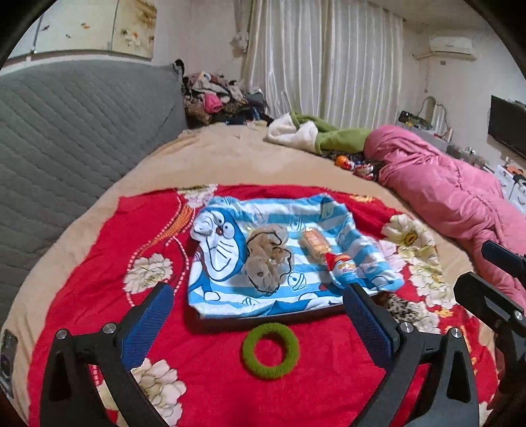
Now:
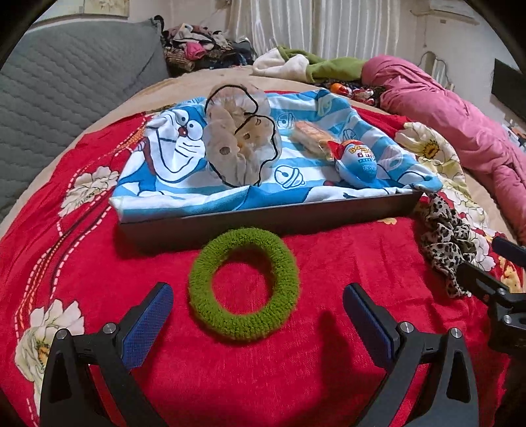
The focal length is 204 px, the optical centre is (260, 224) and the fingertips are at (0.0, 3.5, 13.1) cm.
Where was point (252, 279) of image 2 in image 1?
[274, 349]
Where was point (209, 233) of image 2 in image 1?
[251, 324]
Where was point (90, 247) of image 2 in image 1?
[171, 326]
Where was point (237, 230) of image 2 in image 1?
[267, 324]
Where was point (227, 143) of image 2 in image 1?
[262, 270]
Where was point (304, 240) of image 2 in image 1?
[303, 328]
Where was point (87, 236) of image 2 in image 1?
[168, 318]
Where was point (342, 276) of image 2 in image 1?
[323, 349]
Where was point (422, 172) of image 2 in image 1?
[388, 277]
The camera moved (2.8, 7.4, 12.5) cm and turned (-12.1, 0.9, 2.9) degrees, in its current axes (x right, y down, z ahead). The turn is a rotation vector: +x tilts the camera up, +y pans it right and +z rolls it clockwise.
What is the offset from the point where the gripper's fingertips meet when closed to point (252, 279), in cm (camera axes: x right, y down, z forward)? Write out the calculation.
Match in image 1: (274, 349)
Lens distortion: too large to triangulate
Depth by eye ≈ 13.8 cm
Right of the camera = (x - centre x) * depth / focal length = (252 - 260) * 13.8 / 204 = -0.5 cm
Down from the camera = (y - centre y) * depth / focal length = (279 - 224) * 13.8 / 204 = 3.7 cm
Offset = (right, down, depth) - fingertips = (-0.5, 3.7, 13.8) - (0.0, 3.5, 13.1) = (-0.5, 0.2, 0.7) cm
Between the fingers? maybe
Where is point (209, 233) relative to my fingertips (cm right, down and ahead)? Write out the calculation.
Match in image 1: (251, 324)
Lens distortion: small
Without the rotation = (251, 324) rotated by (12.1, -0.9, -2.9) degrees = (252, 275)
Disparity in x = 252 - 209 = 43 px
Pixels from centre = 252 - 260 = -8 px
Depth = (focal length * move right - pixels from centre * move ahead) / disparity = (204 * 2.8 - (-8) * 12.5) / 43 = (571.2 - (-100)) / 43 = 671.2 / 43 = 15.6 cm
Right of the camera = (x - centre x) * depth / focal length = (209 - 260) * 15.6 / 204 = -3.9 cm
Down from the camera = (y - centre y) * depth / focal length = (233 - 224) * 15.6 / 204 = 0.7 cm
Offset = (right, down, depth) - fingertips = (-3.9, 0.7, 15.6) - (0.0, 3.5, 13.1) = (-3.9, -2.8, 2.5) cm
Between the fingers? no
